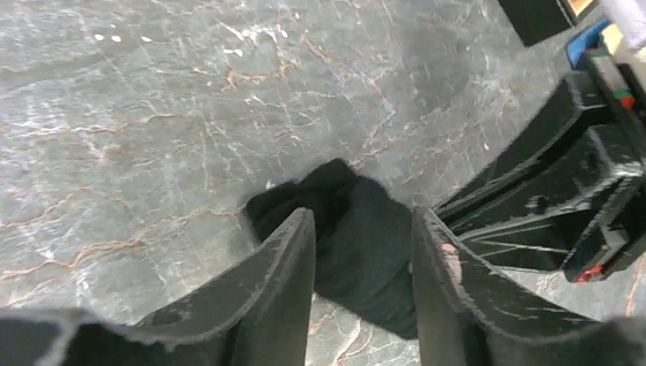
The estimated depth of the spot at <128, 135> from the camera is 0.243 m.
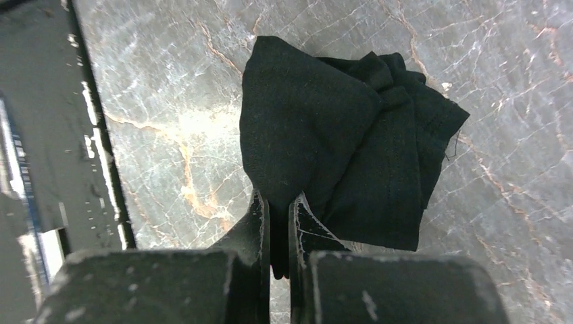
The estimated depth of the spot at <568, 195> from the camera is 0.161 m.
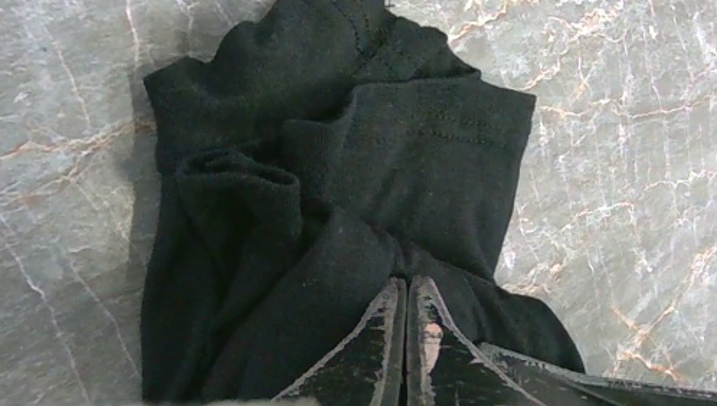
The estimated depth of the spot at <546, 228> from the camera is 0.210 m.
